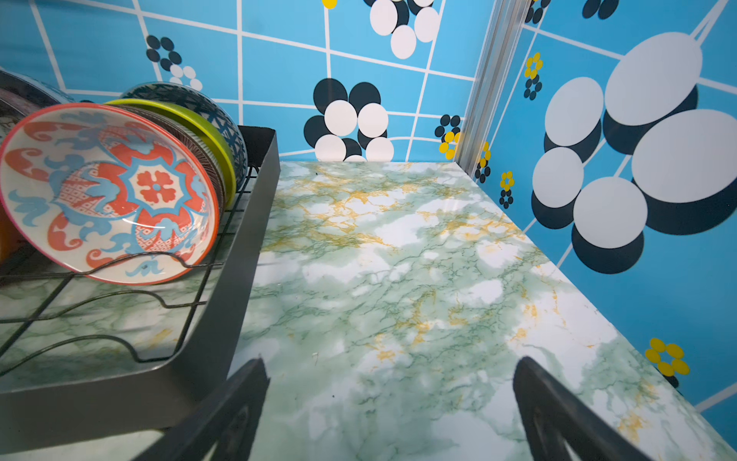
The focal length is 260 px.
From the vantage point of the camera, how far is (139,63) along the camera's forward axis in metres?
0.34

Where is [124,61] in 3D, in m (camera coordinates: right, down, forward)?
(-0.338, -0.200, 0.335)

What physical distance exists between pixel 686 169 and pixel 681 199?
2.6 centimetres

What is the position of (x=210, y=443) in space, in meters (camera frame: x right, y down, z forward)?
(-0.050, 0.058, 0.074)

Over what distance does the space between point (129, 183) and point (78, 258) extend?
0.06 meters

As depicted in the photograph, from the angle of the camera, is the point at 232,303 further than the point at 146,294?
No

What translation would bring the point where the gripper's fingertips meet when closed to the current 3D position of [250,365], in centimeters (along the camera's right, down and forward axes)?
(-4.7, -0.5, -0.5)

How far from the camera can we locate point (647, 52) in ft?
0.84

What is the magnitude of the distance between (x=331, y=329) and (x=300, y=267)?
0.07m

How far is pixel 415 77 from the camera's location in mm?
440

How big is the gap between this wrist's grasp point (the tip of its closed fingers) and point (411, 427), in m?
0.10

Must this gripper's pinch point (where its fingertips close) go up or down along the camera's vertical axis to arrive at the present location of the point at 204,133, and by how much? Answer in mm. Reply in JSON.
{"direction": "up", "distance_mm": 127}

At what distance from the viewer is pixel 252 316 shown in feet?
0.68

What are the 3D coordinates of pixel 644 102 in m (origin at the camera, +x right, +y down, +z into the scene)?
(0.268, -0.118, 0.262)

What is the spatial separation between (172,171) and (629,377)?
1.362 ft

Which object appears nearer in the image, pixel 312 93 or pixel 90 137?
pixel 90 137

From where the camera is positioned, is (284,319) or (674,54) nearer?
(284,319)

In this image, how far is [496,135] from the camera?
18.32 inches

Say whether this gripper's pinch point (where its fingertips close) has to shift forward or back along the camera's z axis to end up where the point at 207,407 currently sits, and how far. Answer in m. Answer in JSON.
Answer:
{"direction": "back", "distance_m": 0.020}

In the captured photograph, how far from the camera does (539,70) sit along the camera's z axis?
1.226 ft

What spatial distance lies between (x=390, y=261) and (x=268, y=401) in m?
0.15

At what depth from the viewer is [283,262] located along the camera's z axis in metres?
0.25

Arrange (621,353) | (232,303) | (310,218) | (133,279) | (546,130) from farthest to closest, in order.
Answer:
1. (546,130)
2. (310,218)
3. (621,353)
4. (133,279)
5. (232,303)

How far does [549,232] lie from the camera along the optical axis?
37.7 cm

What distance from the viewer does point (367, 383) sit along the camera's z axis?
18.0 cm

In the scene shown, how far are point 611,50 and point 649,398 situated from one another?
12.78 inches

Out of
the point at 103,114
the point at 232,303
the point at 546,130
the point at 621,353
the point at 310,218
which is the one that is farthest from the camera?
the point at 546,130
